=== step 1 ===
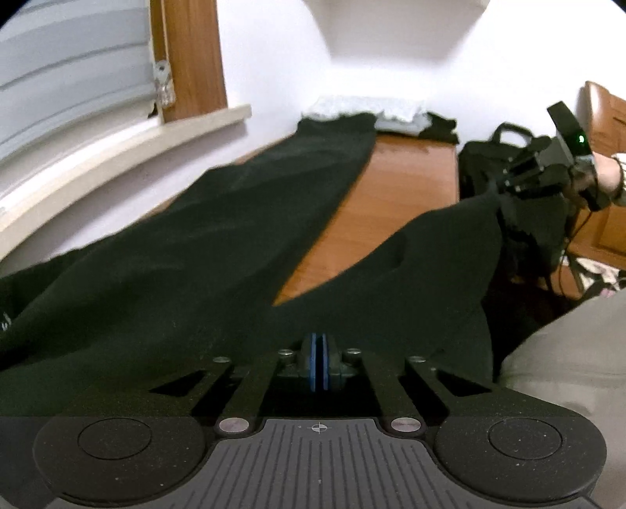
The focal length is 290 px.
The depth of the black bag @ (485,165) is 73.4 cm.
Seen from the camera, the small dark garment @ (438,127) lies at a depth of 65.1 cm.
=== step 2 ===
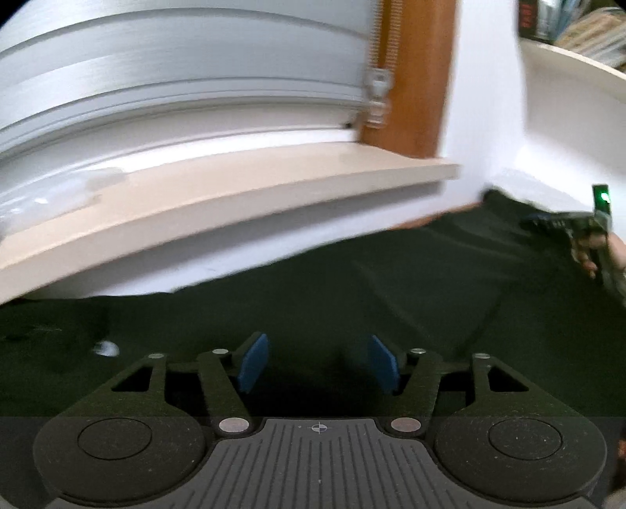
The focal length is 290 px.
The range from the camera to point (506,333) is 24.0 cm.
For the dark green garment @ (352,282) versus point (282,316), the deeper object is the dark green garment @ (352,282).
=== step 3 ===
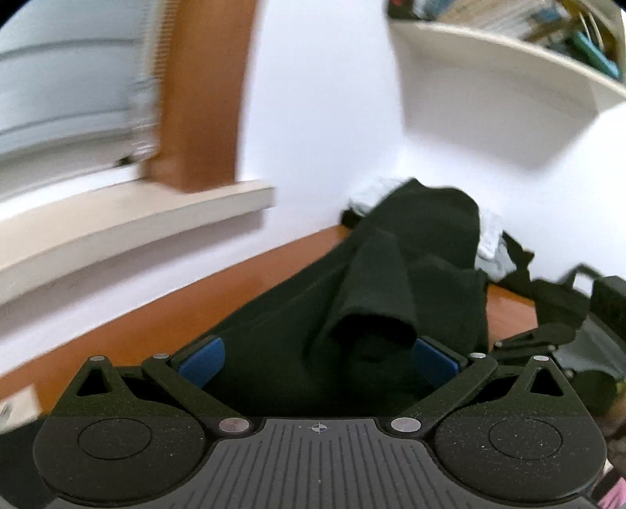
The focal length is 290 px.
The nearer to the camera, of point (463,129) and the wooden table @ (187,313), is the wooden table @ (187,313).
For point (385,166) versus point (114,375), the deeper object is point (385,166).
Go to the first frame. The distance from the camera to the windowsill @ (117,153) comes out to 29.7 cm.
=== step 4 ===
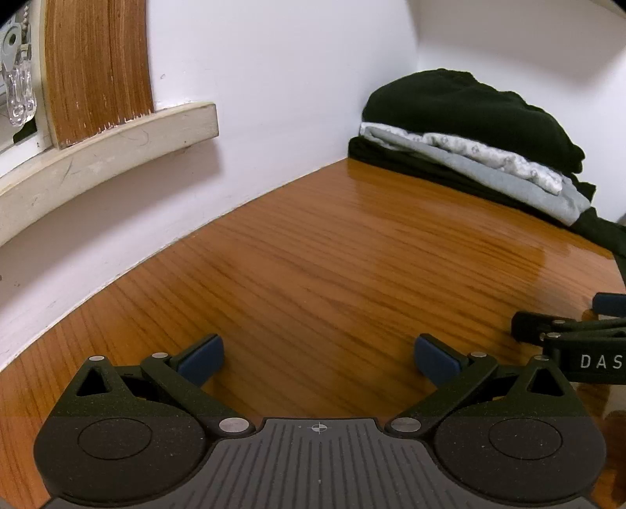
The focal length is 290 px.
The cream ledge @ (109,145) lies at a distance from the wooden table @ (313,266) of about 16.6 cm.
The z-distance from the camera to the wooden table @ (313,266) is 21.9 cm.
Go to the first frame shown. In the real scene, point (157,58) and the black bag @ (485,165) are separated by 86.2 cm, point to point.
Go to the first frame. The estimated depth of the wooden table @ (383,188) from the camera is 40.2 cm.
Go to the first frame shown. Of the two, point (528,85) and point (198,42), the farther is point (528,85).
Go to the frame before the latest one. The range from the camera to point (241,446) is 5.0 cm.
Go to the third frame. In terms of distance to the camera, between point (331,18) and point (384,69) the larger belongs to point (384,69).
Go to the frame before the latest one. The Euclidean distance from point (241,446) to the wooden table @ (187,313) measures 26.5 cm.
